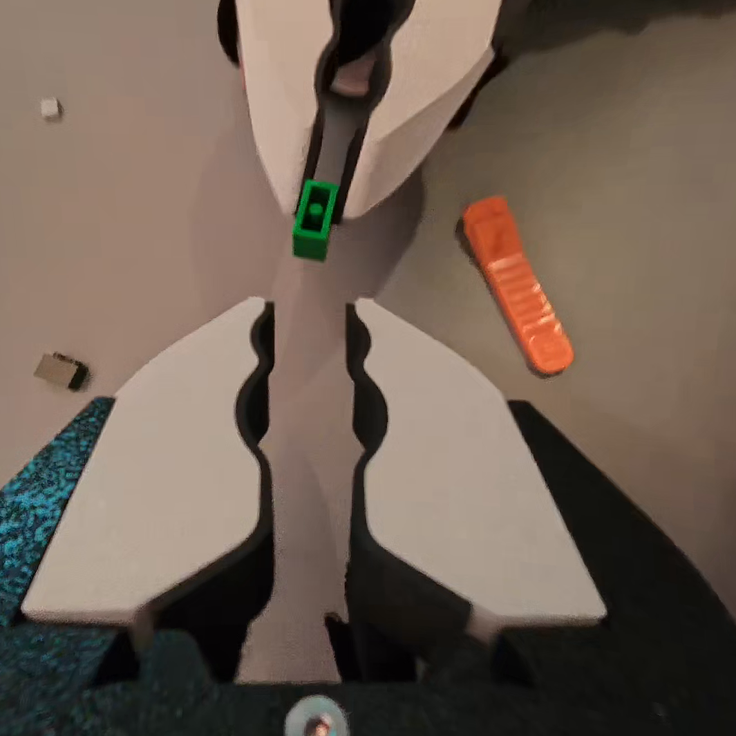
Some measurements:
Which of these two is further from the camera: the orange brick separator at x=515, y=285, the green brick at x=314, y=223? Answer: The orange brick separator.
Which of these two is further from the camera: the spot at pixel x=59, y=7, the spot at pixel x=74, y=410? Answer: The spot at pixel x=59, y=7.
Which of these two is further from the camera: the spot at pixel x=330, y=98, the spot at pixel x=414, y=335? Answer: The spot at pixel x=330, y=98.
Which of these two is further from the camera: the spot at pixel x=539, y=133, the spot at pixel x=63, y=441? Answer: The spot at pixel x=539, y=133.
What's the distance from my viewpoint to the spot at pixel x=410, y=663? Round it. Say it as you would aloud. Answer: Twenty centimetres.
